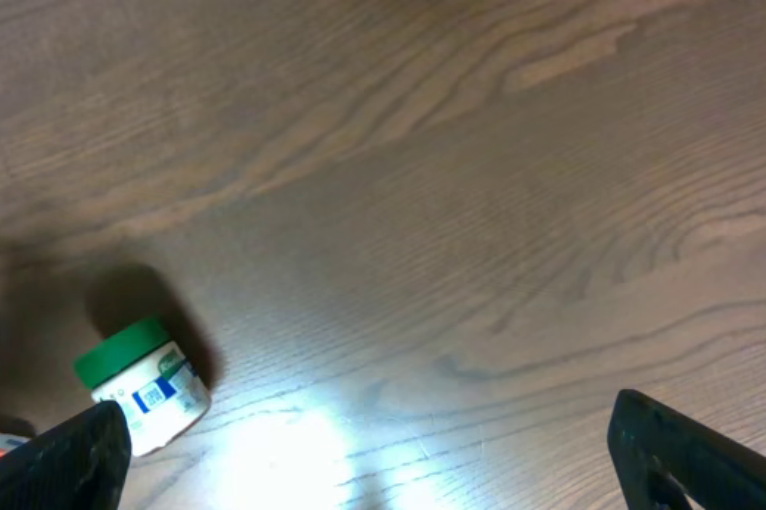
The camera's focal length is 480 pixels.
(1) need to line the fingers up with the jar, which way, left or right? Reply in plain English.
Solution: Confirmed: left.
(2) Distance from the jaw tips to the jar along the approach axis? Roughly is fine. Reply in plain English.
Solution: Around 19 cm to go.
